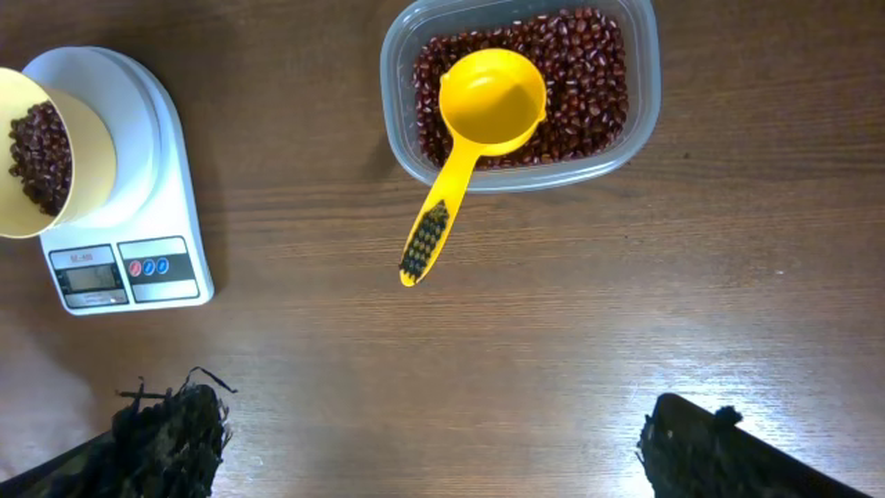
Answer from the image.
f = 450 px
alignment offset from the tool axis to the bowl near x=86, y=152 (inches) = left by 10.0, then up by 0.0
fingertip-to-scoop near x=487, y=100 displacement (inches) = right by 1.1, then up by 1.5, then forward by 8.8
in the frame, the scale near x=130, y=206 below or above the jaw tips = above
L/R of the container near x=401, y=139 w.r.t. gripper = left
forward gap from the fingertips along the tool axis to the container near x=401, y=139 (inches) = 8.3
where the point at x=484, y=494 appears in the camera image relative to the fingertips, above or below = below
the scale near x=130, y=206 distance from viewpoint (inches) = 14.3
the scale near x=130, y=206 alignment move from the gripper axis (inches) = left by 10.0, then down by 1.9
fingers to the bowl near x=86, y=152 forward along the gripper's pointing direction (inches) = 9.7
